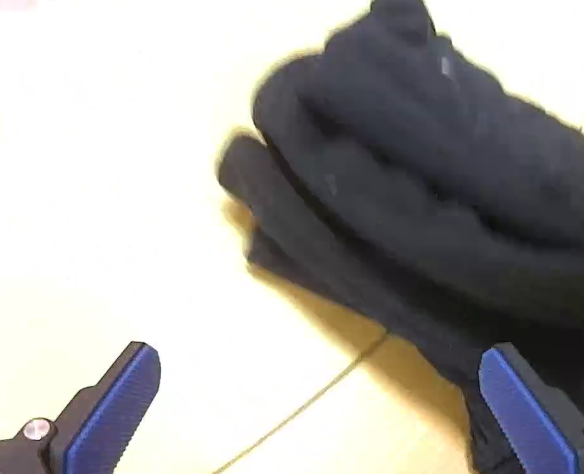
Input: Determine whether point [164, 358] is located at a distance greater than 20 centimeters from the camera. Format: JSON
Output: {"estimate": true}
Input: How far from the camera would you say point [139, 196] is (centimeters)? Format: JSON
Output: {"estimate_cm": 32.5}
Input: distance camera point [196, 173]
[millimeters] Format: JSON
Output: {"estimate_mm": 345}
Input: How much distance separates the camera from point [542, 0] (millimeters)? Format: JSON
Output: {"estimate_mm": 1242}
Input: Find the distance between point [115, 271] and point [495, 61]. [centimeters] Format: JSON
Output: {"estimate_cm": 64.3}
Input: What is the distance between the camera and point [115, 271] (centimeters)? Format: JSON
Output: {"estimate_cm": 28.2}
